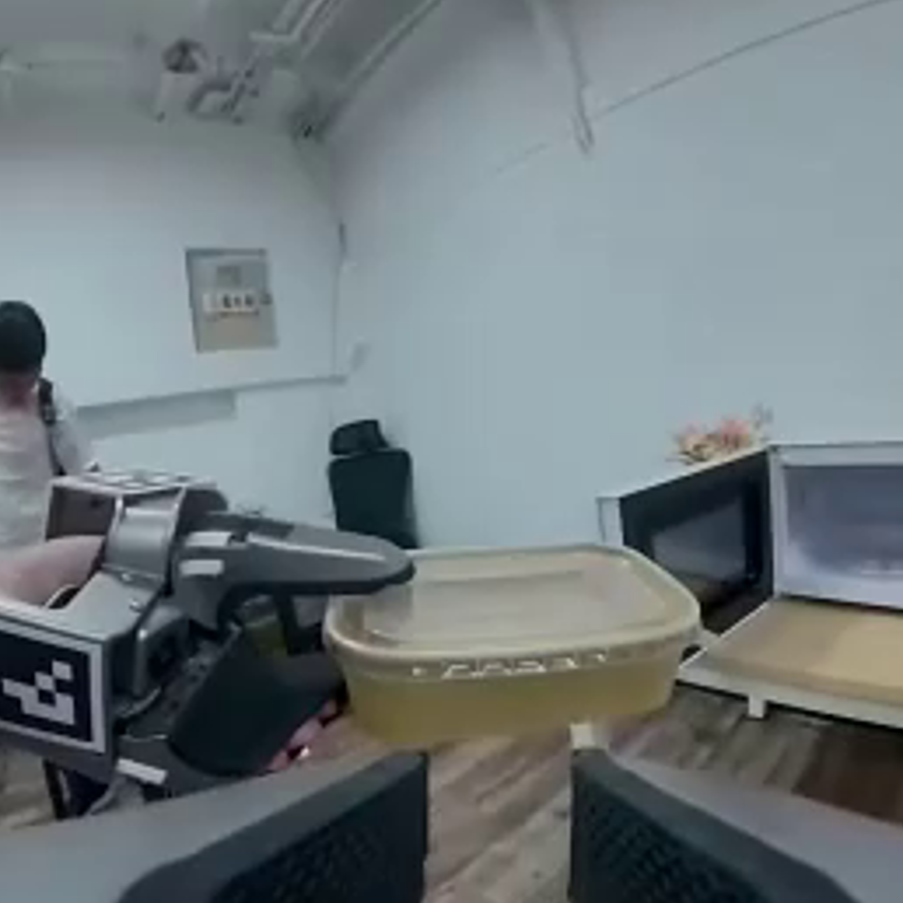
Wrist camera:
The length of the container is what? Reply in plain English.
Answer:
About 15.4 centimeters, I think.
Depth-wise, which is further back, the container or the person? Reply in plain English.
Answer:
The more distant is the person.
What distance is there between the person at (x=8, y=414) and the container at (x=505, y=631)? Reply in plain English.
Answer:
roughly 145.2 centimeters
